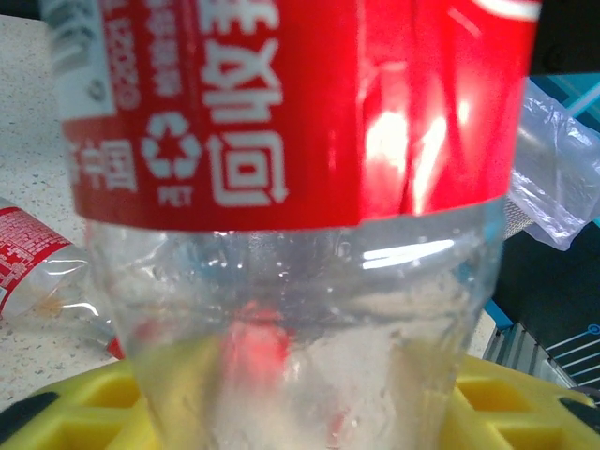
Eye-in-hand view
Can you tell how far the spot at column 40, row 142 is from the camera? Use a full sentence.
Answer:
The camera is separated from the spot at column 40, row 142 by 35.7 cm.
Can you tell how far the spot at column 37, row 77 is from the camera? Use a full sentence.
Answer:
The spot at column 37, row 77 is at a depth of 40.6 cm.
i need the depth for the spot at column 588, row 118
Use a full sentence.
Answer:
The spot at column 588, row 118 is at a depth of 52.4 cm.
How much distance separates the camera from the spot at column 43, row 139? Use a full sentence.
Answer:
The photo places the spot at column 43, row 139 at a depth of 36.0 cm.
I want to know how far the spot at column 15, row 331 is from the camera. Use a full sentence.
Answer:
The spot at column 15, row 331 is at a depth of 25.3 cm.
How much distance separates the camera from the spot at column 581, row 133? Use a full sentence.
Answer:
From the viewpoint of this photo, the spot at column 581, row 133 is 16.8 cm away.
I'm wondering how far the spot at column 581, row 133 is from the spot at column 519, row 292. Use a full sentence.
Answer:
The actual distance between the spot at column 519, row 292 and the spot at column 581, row 133 is close to 55.8 cm.
